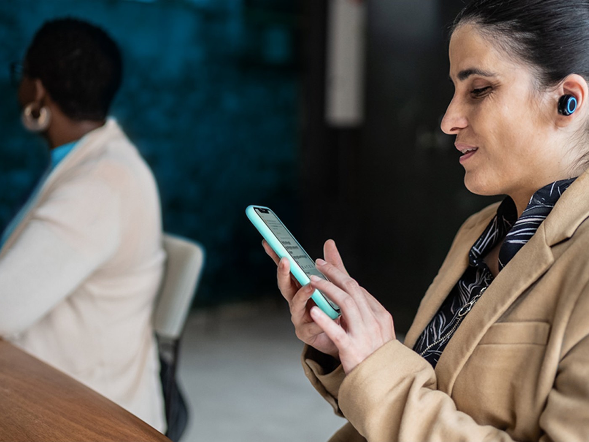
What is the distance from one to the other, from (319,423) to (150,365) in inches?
47.1

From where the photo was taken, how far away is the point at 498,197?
9.85ft

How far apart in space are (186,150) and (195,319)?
1.02m

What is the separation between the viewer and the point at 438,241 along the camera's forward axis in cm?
349

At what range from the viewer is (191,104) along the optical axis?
3.99 meters

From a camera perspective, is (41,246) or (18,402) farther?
(41,246)

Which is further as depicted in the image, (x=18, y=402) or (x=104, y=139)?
(x=104, y=139)

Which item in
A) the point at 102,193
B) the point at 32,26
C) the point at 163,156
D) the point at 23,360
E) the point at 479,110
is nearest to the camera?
the point at 479,110

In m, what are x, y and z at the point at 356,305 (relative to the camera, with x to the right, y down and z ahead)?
(0.08, 0.10, 0.84)

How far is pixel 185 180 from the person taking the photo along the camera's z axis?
13.3ft

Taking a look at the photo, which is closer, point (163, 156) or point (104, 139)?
point (104, 139)

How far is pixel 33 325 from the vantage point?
1.55 meters

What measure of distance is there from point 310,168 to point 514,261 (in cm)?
366

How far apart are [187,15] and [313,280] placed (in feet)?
11.0

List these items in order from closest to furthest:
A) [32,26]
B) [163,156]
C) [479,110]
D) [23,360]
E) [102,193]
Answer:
[479,110] < [23,360] < [102,193] < [32,26] < [163,156]

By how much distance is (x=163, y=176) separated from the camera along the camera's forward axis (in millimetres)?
3941

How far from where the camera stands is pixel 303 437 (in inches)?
102

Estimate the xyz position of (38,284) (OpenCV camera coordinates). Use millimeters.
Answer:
(-525, 130, 1400)

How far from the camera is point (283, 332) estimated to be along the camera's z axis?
401 cm

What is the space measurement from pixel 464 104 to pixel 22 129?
295 cm

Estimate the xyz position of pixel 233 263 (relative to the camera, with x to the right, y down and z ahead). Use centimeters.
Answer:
(-39, 27, 433)

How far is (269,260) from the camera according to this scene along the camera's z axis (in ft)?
14.8

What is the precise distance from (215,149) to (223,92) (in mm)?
348
